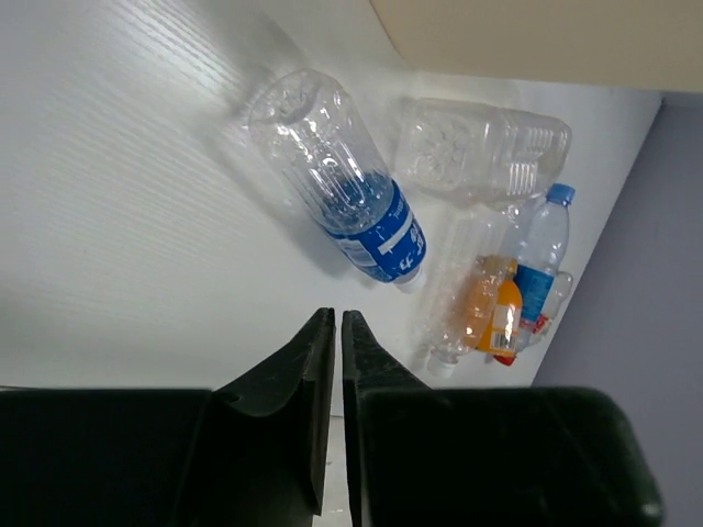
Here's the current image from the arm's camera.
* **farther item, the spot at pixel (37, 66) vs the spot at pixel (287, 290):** The spot at pixel (287, 290)
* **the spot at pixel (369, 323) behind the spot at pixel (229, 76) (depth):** 0.168m
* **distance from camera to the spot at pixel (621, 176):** 0.789m
